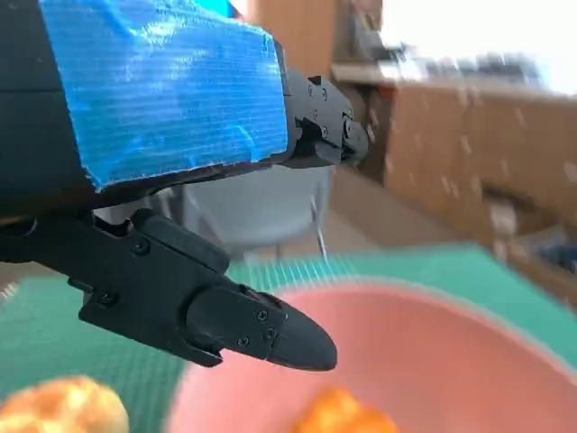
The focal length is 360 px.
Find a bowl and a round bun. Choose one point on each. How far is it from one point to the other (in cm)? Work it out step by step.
Bowl: at (437, 364), depth ≈ 23.4 cm
Round bun: at (67, 405), depth ≈ 20.7 cm
Offset in the image plane ≈ 23.1 cm
Depth offset = 23.4 - 20.7 = 2.7 cm
Distance = √(offset in the image plane² + depth offset²) = √(23.1² + 2.7²) = 23.3 cm
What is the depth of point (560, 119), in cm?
158.0
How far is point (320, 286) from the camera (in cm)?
23.9
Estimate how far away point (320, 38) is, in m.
3.291
